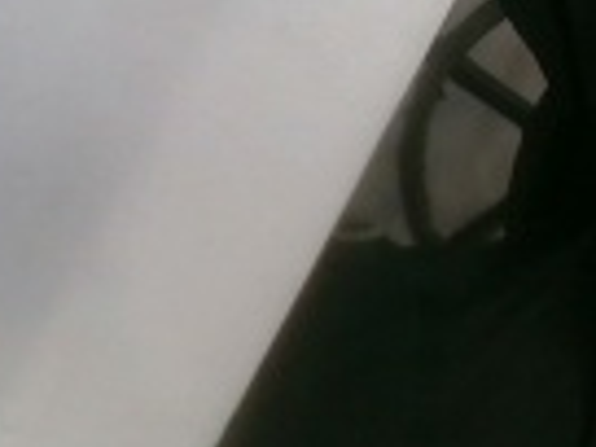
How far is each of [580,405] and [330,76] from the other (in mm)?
230

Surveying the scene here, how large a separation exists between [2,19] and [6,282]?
0.257ft

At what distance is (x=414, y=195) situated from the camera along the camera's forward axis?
0.831 m

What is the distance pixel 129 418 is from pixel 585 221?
0.251 metres

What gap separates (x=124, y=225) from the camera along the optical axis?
0.282 metres

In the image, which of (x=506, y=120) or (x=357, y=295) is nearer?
(x=357, y=295)

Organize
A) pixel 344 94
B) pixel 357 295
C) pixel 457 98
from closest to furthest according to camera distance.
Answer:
1. pixel 344 94
2. pixel 357 295
3. pixel 457 98

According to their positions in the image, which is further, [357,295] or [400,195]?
[400,195]

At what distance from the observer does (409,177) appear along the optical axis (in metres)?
0.828

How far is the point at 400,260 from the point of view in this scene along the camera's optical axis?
0.474m

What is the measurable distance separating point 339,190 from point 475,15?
1.786 feet

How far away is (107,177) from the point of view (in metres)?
0.278

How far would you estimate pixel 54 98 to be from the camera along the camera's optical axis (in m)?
0.270

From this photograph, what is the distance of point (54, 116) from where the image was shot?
271mm

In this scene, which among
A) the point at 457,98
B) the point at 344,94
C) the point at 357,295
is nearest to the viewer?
the point at 344,94

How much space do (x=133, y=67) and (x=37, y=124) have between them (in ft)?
0.107

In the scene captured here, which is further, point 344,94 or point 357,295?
point 357,295

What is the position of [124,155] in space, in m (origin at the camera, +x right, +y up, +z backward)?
(-0.051, 0.020, -0.278)

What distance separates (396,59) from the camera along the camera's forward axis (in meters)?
0.286

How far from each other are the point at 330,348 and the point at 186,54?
8.38 inches

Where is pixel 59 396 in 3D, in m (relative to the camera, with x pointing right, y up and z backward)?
(-0.075, -0.054, -0.290)

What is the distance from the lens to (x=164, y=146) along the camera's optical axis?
279 millimetres

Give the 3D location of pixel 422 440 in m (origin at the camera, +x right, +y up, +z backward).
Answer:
(0.053, -0.096, -0.441)
